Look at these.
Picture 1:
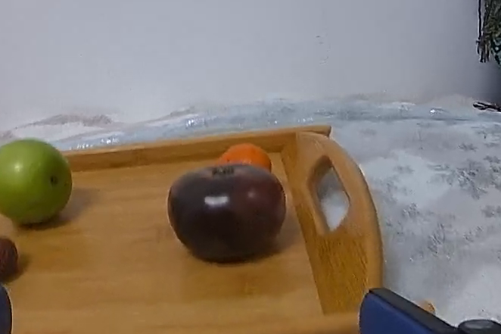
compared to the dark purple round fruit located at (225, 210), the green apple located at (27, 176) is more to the left in this shot.
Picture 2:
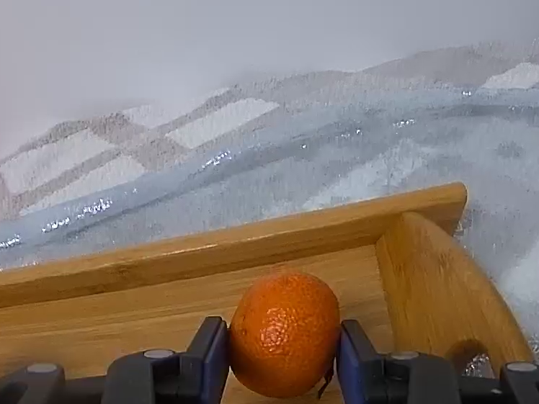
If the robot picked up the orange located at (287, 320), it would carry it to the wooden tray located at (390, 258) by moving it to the right in the frame.
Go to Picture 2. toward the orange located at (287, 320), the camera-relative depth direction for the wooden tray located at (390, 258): closer
